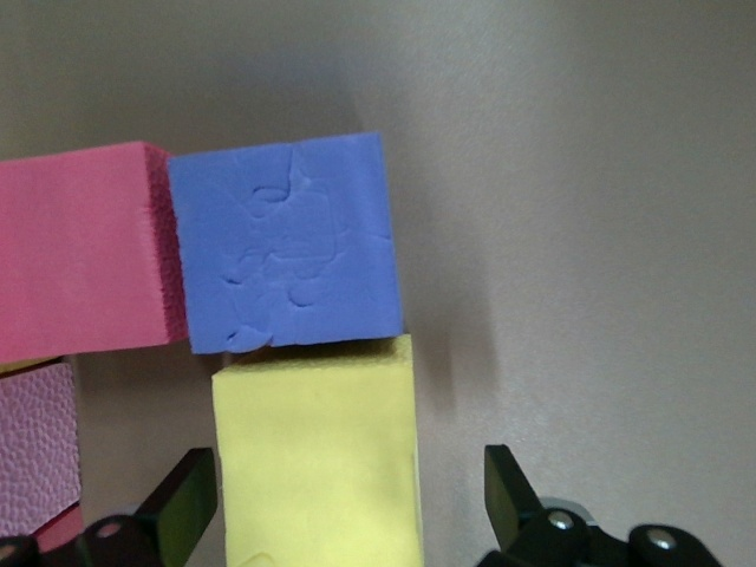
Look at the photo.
Q: Which half of the frame is the better place to drop a tool that must not touch the pink block at pixel x=36, y=449, left or right?
A: right
Q: To bring the yellow block at pixel x=319, y=456 into the middle of the view after focusing on the pink block at pixel x=36, y=449, should I tell the operator to pan left or right?
A: right
Q: If you spun the picture half a turn, which of the pink block at pixel x=36, y=449 or the red block at pixel x=78, y=267 would sit higher in the frame?
A: the pink block
Q: If you cropped rows off the bottom of the photo one at a time, which of the red block at pixel x=78, y=267 or the pink block at pixel x=36, y=449 would disappear first?
A: the pink block
